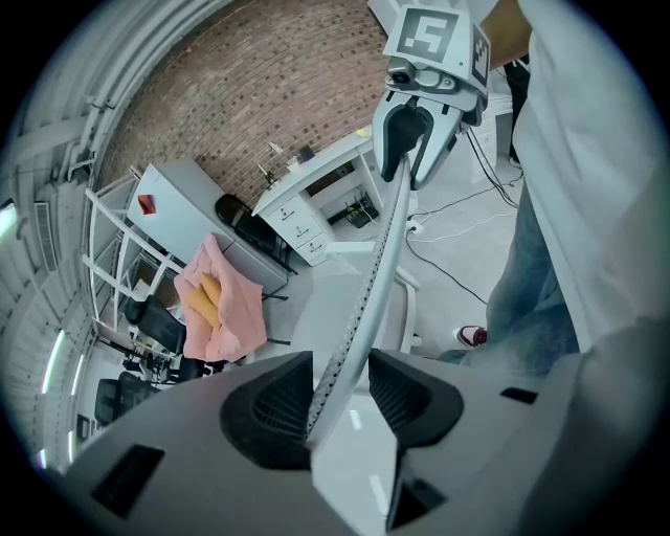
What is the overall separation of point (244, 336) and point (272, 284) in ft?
2.336

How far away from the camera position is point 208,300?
991mm

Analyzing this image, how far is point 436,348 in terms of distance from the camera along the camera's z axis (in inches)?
28.00

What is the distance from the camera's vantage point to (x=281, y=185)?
1131 millimetres

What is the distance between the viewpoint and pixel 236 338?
2.603 feet

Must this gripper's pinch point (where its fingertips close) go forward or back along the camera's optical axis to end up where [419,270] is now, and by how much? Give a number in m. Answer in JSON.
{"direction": "forward", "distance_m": 0.892}

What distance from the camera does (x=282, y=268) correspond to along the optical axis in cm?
157.5

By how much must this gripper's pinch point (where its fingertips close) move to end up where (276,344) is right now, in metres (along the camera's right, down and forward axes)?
(-0.532, 0.594, 1.118)

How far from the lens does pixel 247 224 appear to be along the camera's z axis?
126.2 cm

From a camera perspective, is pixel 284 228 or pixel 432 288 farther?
pixel 284 228

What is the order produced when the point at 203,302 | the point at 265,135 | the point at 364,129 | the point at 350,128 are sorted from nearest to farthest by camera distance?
the point at 364,129 < the point at 203,302 < the point at 265,135 < the point at 350,128

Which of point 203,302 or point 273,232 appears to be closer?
point 203,302

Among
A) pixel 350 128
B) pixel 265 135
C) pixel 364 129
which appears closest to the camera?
pixel 364 129

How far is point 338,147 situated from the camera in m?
1.038

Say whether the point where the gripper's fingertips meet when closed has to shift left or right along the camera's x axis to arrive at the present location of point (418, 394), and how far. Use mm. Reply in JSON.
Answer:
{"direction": "right", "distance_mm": 24}

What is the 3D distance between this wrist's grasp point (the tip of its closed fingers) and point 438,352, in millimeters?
869

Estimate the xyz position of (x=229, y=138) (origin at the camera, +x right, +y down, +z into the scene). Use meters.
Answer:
(-0.964, -1.168, 0.997)

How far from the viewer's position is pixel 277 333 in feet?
4.258

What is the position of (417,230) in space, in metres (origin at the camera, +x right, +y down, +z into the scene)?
(0.636, -0.312, 1.176)

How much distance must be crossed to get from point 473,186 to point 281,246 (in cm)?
203.4

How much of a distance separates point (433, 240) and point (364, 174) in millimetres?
754

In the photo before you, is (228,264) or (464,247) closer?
(464,247)

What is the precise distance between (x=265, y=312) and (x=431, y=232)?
5.605 ft

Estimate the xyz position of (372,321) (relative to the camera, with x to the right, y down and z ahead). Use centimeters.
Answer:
(2.1, 3.3, 9.5)

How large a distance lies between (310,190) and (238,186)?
29.17 inches

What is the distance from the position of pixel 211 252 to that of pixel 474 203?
2084 mm

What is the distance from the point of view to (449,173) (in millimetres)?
1337
